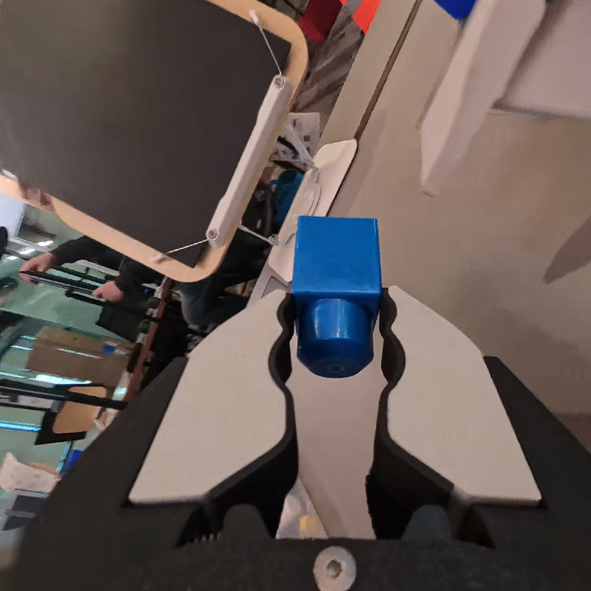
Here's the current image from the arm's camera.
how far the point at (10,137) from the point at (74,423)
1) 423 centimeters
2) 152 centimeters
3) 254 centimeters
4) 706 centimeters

3) 254 centimeters

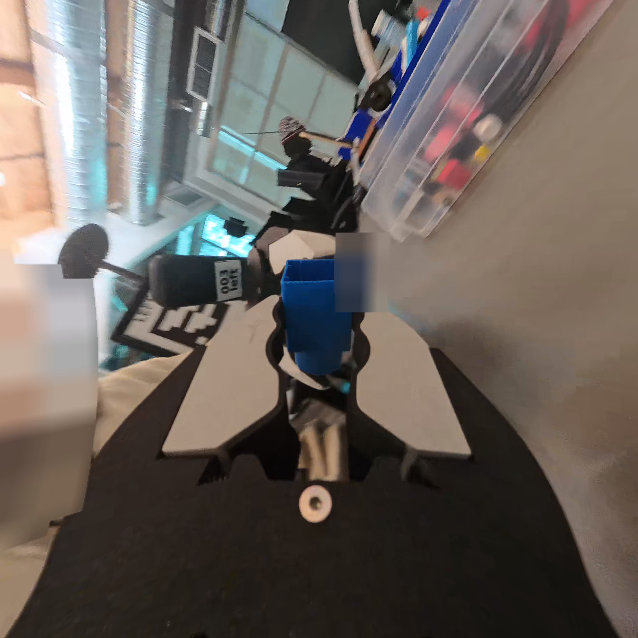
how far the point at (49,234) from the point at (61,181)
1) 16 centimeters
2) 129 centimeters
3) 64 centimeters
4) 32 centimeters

3) 64 centimeters

